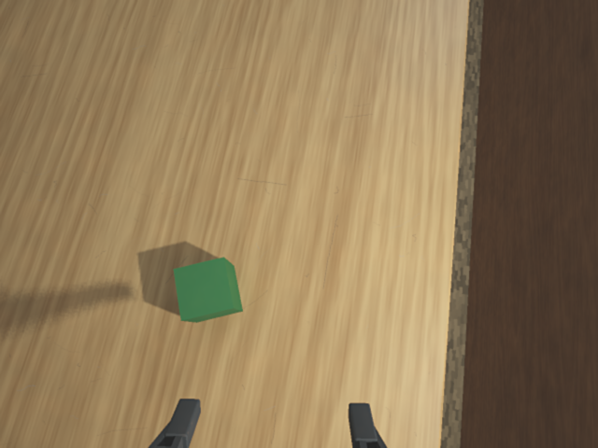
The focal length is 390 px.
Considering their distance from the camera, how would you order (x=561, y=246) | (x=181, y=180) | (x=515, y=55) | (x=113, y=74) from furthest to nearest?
(x=515, y=55) → (x=561, y=246) → (x=113, y=74) → (x=181, y=180)

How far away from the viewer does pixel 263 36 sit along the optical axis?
38.9 cm

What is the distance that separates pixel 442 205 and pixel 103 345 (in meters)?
0.301

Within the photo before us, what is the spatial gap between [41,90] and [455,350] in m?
1.130

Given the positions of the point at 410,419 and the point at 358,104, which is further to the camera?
the point at 358,104

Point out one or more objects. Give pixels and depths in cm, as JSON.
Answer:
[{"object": "block", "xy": [207, 290], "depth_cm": 28.4}]

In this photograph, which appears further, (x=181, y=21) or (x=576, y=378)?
(x=576, y=378)

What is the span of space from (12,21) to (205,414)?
43.6 cm

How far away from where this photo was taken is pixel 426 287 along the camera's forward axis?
0.315 m

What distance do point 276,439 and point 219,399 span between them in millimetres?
51

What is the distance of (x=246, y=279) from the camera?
323 mm

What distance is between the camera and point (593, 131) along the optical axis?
68.6 cm

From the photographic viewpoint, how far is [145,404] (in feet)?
0.985

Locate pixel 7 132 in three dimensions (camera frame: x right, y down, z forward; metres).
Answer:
(-0.276, -0.087, 0.372)

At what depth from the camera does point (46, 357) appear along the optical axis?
1.027 feet

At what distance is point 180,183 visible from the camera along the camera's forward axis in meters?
0.350

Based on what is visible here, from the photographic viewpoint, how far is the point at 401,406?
0.292 meters

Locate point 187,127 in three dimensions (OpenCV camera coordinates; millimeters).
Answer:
(-104, -90, 365)
